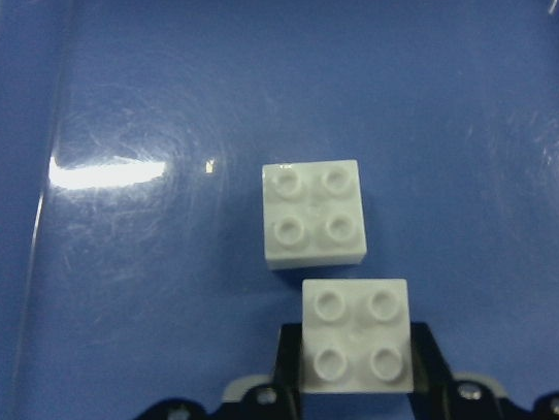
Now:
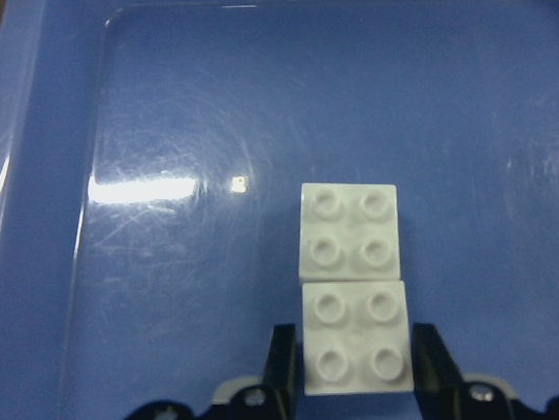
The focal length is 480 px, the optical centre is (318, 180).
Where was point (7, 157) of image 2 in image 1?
out of view
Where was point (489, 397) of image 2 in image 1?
on the gripper
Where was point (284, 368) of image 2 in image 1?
on the gripper
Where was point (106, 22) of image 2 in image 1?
out of view
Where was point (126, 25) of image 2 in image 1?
out of view
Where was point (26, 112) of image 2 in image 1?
out of view
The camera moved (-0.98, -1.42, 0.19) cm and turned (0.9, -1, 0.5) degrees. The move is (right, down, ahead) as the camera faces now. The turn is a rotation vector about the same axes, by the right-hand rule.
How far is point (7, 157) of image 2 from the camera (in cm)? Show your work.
Same point in image 1: out of view, so can't triangulate
Depth by eye ~ 15.7 cm
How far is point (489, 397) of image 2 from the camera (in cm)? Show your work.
Same point in image 1: it moves with the camera, so can't triangulate
Depth by eye ~ 11.0 cm
